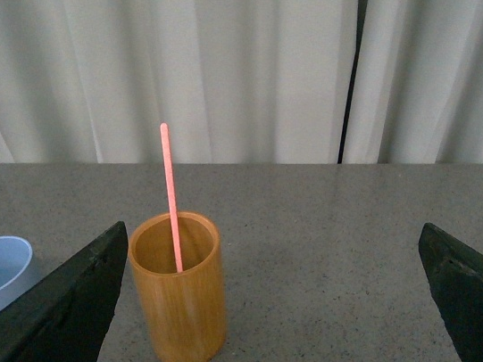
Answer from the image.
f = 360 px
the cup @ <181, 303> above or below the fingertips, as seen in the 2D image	Below.
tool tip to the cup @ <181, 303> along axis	111 mm.
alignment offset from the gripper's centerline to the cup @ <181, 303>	53 mm to the left and 179 mm down.
